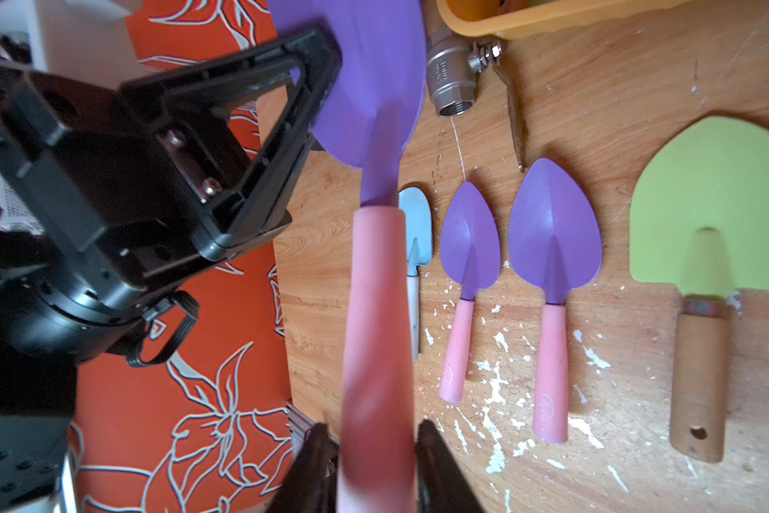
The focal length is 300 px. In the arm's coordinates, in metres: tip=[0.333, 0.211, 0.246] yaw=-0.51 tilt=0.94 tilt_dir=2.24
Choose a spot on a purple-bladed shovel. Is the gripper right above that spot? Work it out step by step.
Purple-bladed shovel: at (556, 247)
Spot straight below the gripper: (607, 307)
Gap right in the image ~ -0.038 m
Gap up in the image ~ 0.041 m
Image right, in the arm's axes = (cos(yaw), sin(yaw)) = (cos(-0.51), sin(-0.51)) = (0.873, -0.488)
Image up, in the arm's axes = (-sin(yaw), cos(yaw)) = (0.488, 0.873)
Move = gap right * image right + gap up * image up = -0.038 * (0.873, -0.488) + 0.041 * (0.488, 0.873) = (-0.013, 0.054) m
Target = tip + move = (0.333, 0.211) + (-0.013, 0.054) = (0.320, 0.265) m
Length of the move = sqrt((-0.013)**2 + 0.054**2) = 0.056 m
Lined up (within 0.02 m)? 0.056 >= 0.02, so no
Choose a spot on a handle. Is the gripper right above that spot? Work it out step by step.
Handle: at (551, 383)
Spot straight below the gripper: (607, 307)
Gap right in the image ~ -0.025 m
Gap up in the image ~ -0.060 m
Image right, in the arm's axes = (cos(yaw), sin(yaw)) = (cos(-0.51), sin(-0.51)) = (0.873, -0.488)
Image up, in the arm's axes = (-sin(yaw), cos(yaw)) = (0.488, 0.873)
Move = gap right * image right + gap up * image up = -0.025 * (0.873, -0.488) + (-0.060) * (0.488, 0.873) = (-0.051, -0.040) m
Target = tip + move = (0.333, 0.211) + (-0.051, -0.040) = (0.282, 0.171) m
Length of the move = sqrt((-0.051)**2 + (-0.040)**2) = 0.065 m
Lined up (within 0.02 m)? 0.065 >= 0.02, so no
